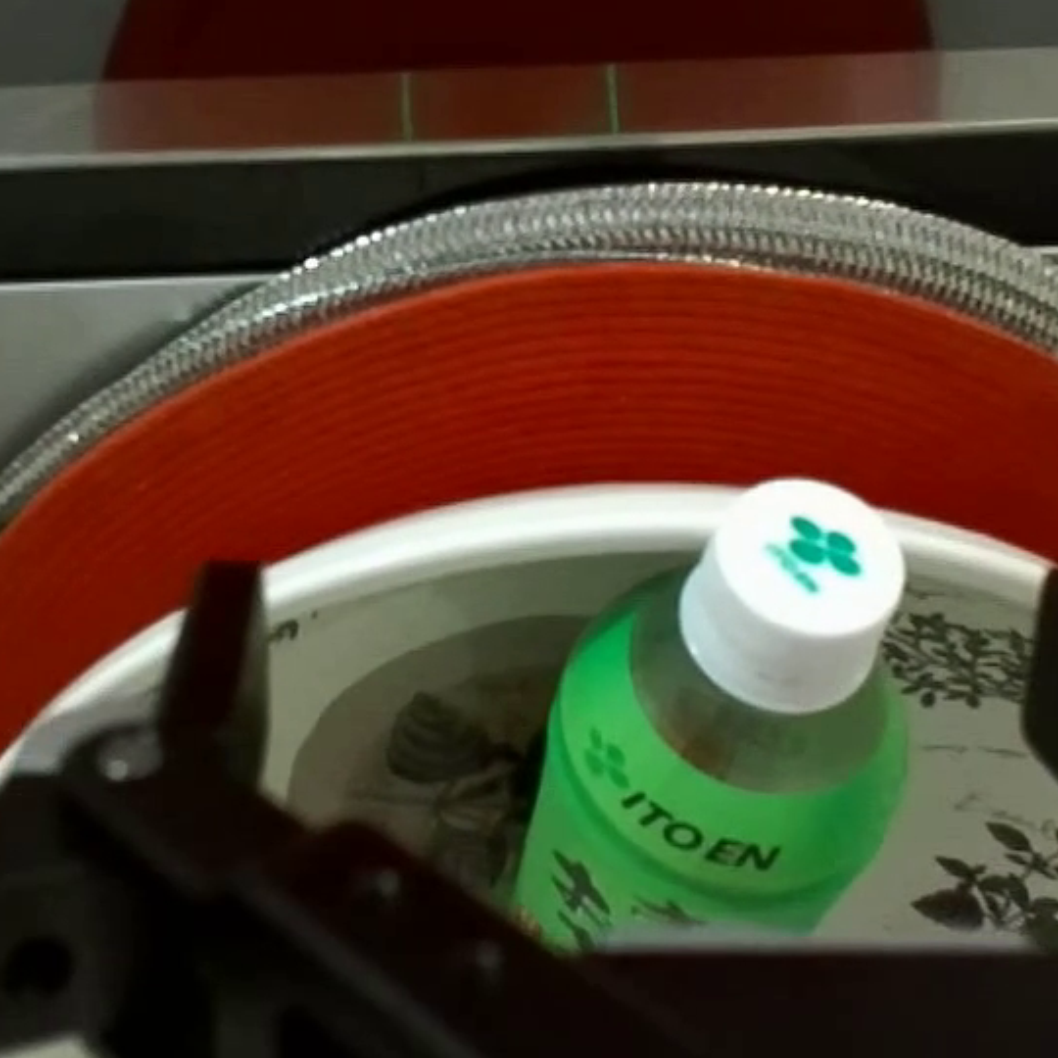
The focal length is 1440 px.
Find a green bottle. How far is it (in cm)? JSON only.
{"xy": [725, 721], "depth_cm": 23.9}
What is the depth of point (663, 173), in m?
0.304
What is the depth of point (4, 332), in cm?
32.4
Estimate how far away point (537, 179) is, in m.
0.305
